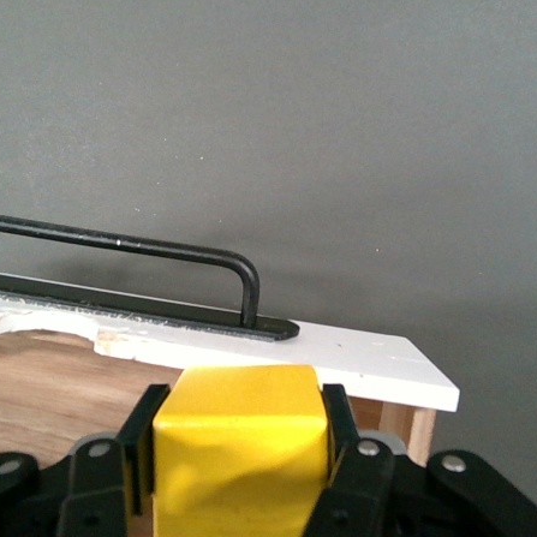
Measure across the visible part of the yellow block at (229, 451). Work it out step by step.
Physical span ~ 4.7 cm
Edge pixels: (154, 451), (327, 451)
Span in pixels = 327 - 154 = 173 px
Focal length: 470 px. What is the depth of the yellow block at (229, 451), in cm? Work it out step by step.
Distance from the camera = focal length * physical span / span in pixels = 470 * 4.7 / 173 = 12.8 cm
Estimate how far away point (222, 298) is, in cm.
36.4
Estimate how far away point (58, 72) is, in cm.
35.3
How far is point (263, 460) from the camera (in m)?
0.127
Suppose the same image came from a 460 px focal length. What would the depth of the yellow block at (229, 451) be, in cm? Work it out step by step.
Distance from the camera = focal length * physical span / span in pixels = 460 * 4.7 / 173 = 12.5 cm
